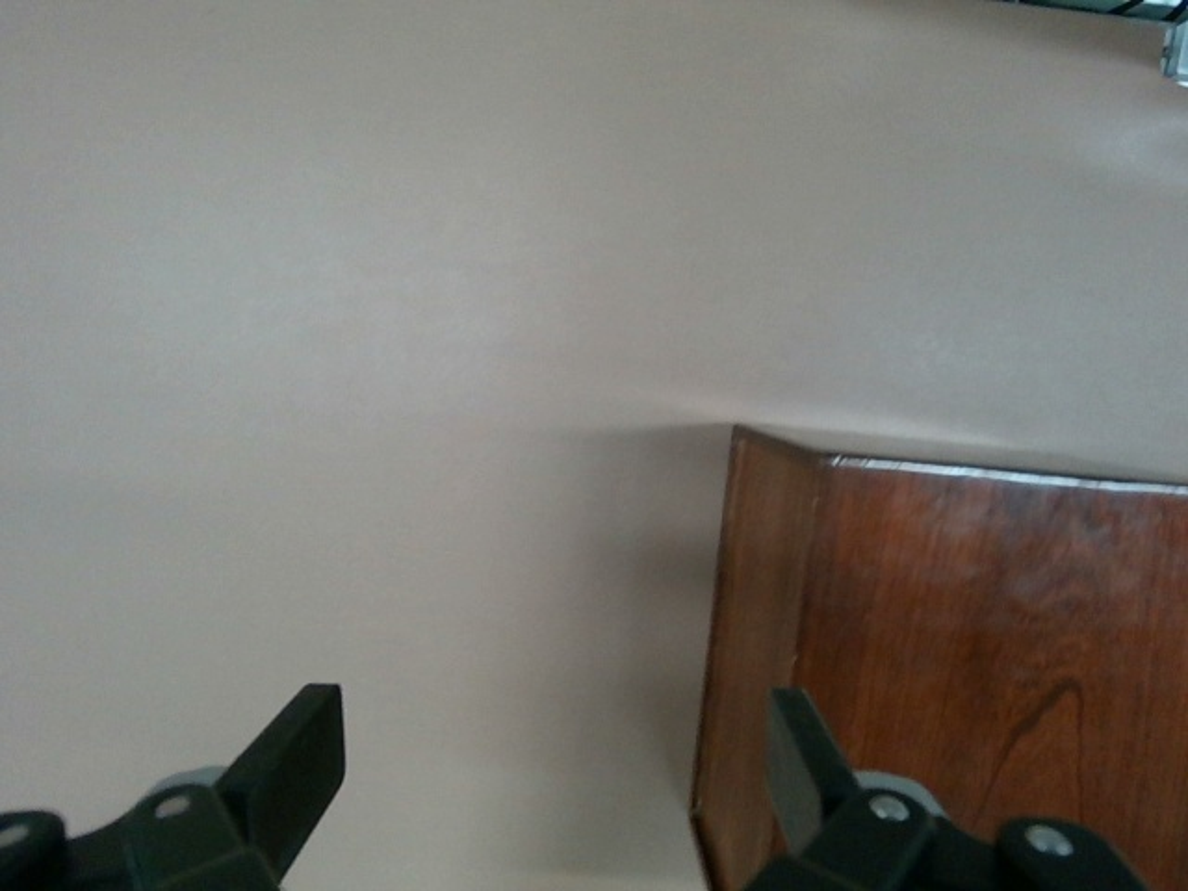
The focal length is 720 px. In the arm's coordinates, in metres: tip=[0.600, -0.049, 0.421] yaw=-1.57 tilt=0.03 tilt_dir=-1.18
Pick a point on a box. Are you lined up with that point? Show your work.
Box: at (1003, 652)
Going straight down, the gripper lands at: (571, 490)
Gap right in the picture ≈ 0.237 m
Gap up in the picture ≈ -0.068 m
Picture right, in the arm's axes = (cos(yaw), sin(yaw)) = (cos(-1.57), sin(-1.57)) = (0.001, -1.000)
Picture up, in the arm's axes = (-sin(yaw), cos(yaw)) = (1.000, 0.001)
Move = gap right × picture right + gap up × picture up = 0.237 × (0.001, -1.000) + (-0.068) × (1.000, 0.001) = (-0.068, -0.237) m
Goal = tip + move = (0.600, -0.049) + (-0.068, -0.237) = (0.532, -0.286) m
Length of the move = √((-0.068)² + (-0.237)²) = 0.247 m
Lined up (within 0.02 m)? 0.247 ≥ 0.02, so no
